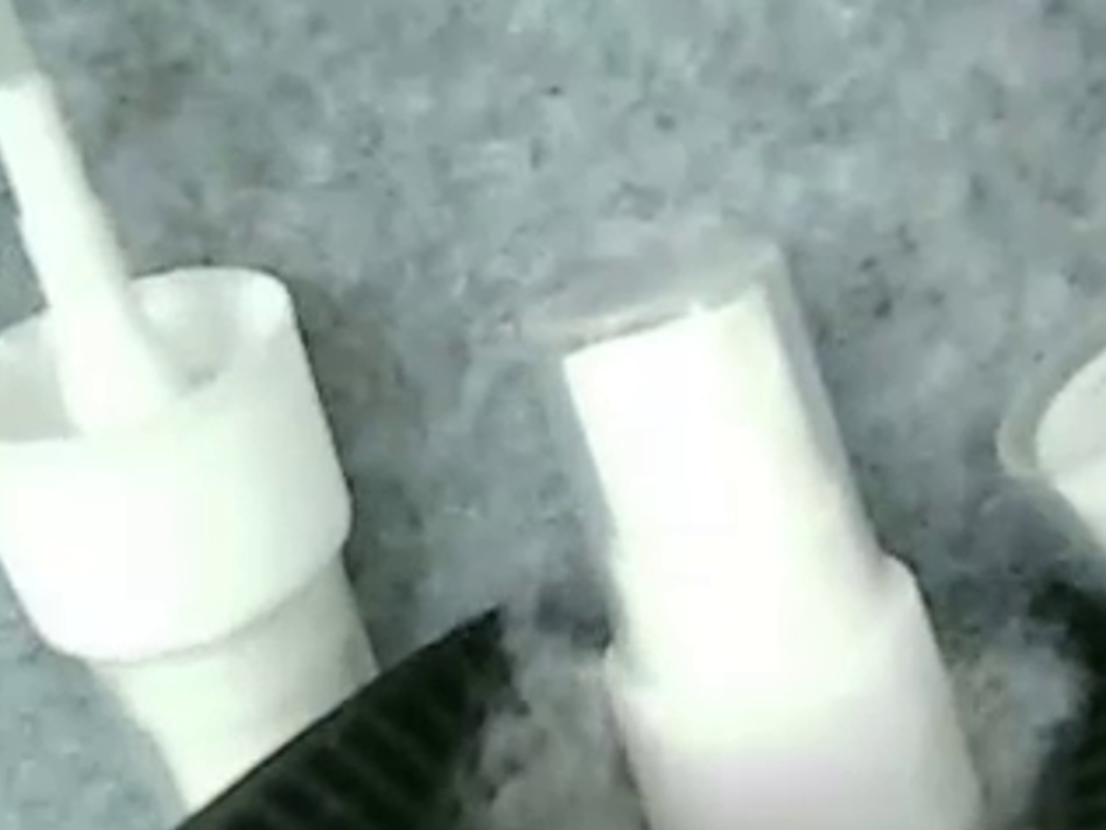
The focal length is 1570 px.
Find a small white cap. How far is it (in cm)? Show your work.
Pixel: (169, 544)
Opposite edges: (26, 606), (332, 443)
Span in pixels = √((332 - 26)² + (606 - 443)²) = 347 px
Physical span ≈ 2.1 cm
Distance from the camera = focal length × physical span / span in pixels = 1570 × 2.1 / 347 = 9.5 cm
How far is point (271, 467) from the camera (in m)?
0.098
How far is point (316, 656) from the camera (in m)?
0.106
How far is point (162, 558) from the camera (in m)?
0.095
